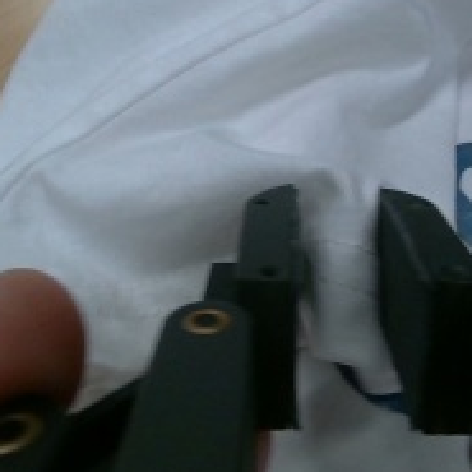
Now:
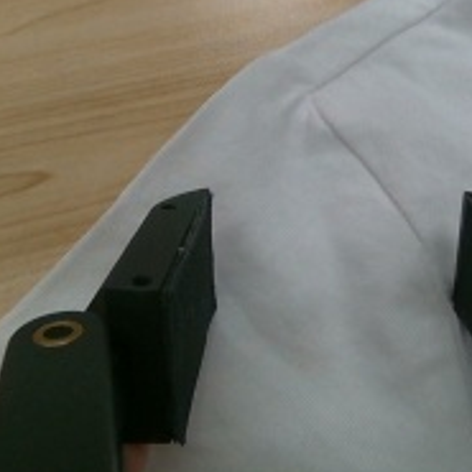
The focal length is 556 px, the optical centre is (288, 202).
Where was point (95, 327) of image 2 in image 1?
on the gripper
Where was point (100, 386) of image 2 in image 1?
on the gripper
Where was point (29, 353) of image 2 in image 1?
on the gripper
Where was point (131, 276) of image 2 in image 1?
on the gripper
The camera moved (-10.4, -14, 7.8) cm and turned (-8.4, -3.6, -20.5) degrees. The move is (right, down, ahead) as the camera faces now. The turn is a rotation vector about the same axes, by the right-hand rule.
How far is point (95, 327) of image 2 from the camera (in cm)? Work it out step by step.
In image 1: it moves with the camera, so can't triangulate
Estimated depth: about 6.9 cm
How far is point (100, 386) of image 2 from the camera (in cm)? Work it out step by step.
In image 1: it moves with the camera, so can't triangulate
Estimated depth: about 5.9 cm
